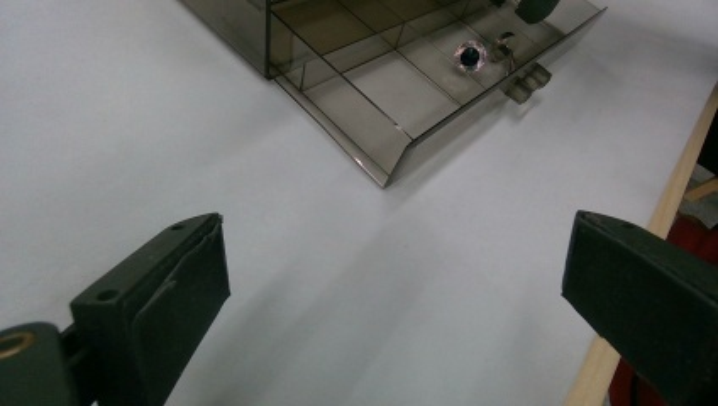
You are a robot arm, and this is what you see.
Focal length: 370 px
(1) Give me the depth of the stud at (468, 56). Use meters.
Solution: 0.220
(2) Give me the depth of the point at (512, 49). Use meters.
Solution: 0.251
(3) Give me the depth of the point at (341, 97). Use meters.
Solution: 0.159
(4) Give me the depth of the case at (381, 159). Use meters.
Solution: 0.162
